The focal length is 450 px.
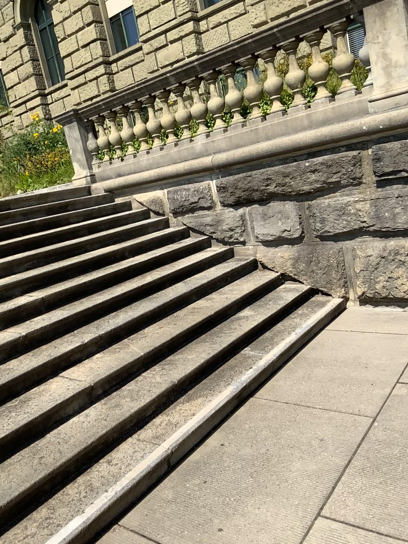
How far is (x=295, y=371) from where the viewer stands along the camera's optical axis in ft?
11.3

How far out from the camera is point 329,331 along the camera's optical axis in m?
4.09

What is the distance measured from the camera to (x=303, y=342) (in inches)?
156

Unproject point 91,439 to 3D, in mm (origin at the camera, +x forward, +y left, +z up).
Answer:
(2549, 629, -979)

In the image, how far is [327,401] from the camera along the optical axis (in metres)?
2.94

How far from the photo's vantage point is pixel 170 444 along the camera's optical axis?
258 centimetres

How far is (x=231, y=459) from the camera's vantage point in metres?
2.55

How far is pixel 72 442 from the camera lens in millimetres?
2518

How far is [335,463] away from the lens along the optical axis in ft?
7.64

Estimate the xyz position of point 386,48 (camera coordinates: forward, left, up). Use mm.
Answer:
(3893, -1582, 1869)

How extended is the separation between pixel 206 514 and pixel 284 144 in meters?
3.56

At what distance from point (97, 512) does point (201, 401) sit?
101 cm

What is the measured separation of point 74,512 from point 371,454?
152cm

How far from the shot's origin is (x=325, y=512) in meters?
2.02

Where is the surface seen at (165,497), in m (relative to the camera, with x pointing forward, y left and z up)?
(2.33, 0.19, -1.19)

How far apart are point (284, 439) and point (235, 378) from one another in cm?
73
